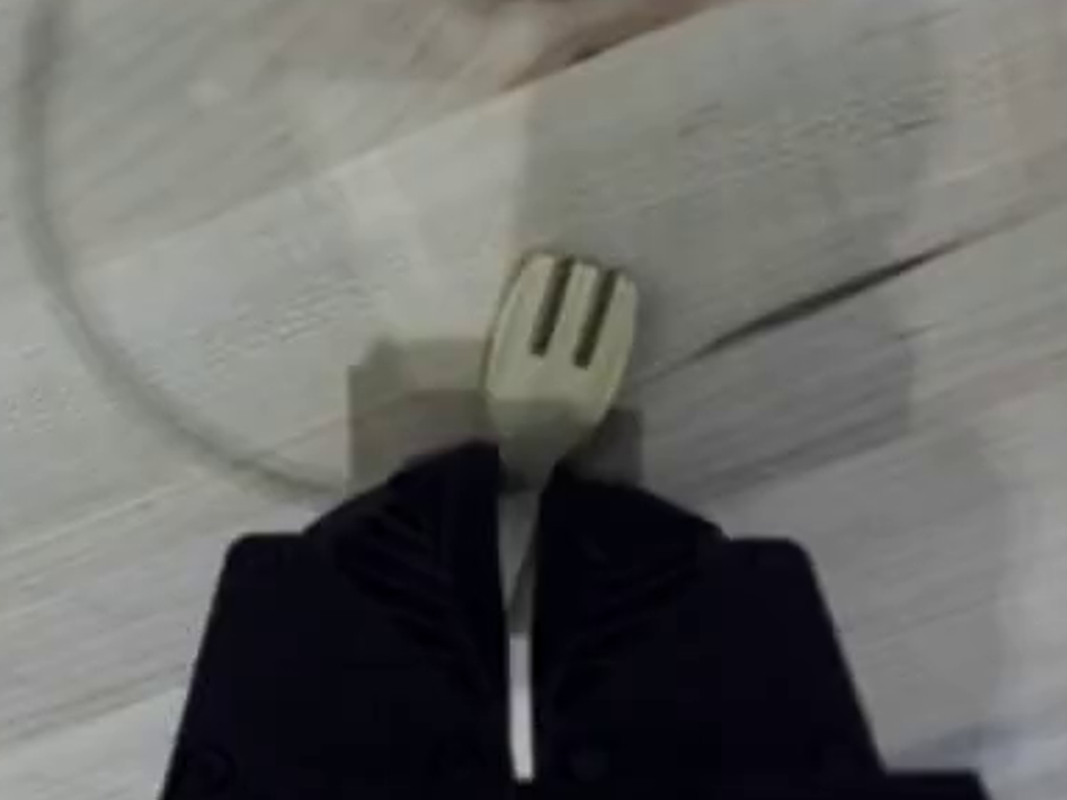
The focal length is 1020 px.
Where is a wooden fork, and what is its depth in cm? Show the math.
Position in the image: (547, 358)
Opposite edges: (486, 350), (619, 391)
Size in the image = √((619 - 486)² + (391 - 350)²) = 139 px
True size ≈ 2.7 cm
Depth = focal length × true size / size in the image = 1020 × 2.7 / 139 = 19.8 cm
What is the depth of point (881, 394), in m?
0.200
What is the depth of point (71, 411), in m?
0.200
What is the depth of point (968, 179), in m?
0.184
